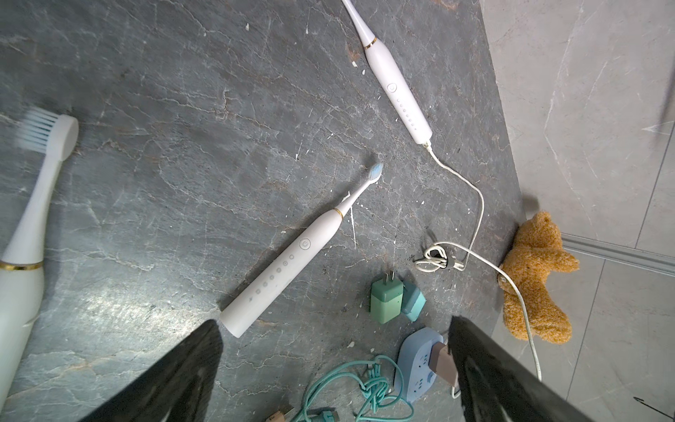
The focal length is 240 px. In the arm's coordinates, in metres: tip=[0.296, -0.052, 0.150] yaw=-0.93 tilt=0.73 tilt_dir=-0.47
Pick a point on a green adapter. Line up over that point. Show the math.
Green adapter: at (387, 289)
Going straight down, the gripper lands at: (235, 243)
Gap right in the image ≈ 0.178 m
Gap up in the image ≈ -0.091 m
Image right, in the arm's axes = (cos(yaw), sin(yaw)) = (cos(-0.93), sin(-0.93)) = (0.598, -0.802)
Image up, in the arm's axes = (-sin(yaw), cos(yaw)) = (0.802, 0.598)
Move = gap right × image right + gap up × image up = 0.178 × (0.598, -0.802) + (-0.091) × (0.802, 0.598) = (0.033, -0.197) m
Target = tip + move = (0.296, -0.052) + (0.033, -0.197) = (0.329, -0.249) m
Length of the move = √(0.033² + (-0.197)²) = 0.200 m
Lined up to begin with (within 0.02 m)? 0.200 ≥ 0.02, so no
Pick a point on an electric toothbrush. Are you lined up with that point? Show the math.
Electric toothbrush: at (258, 295)
Going straight down, the gripper lands at: (235, 243)
Gap right in the image ≈ 0.011 m
Gap up in the image ≈ -0.039 m
Image right, in the arm's axes = (cos(yaw), sin(yaw)) = (cos(-0.93), sin(-0.93)) = (0.598, -0.802)
Image up, in the arm's axes = (-sin(yaw), cos(yaw)) = (0.802, 0.598)
Move = gap right × image right + gap up × image up = 0.011 × (0.598, -0.802) + (-0.039) × (0.802, 0.598) = (-0.025, -0.032) m
Target = tip + move = (0.296, -0.052) + (-0.025, -0.032) = (0.271, -0.084) m
Length of the move = √((-0.025)² + (-0.032)²) = 0.041 m
Lined up (within 0.02 m)? 0.041 ≥ 0.02, so no
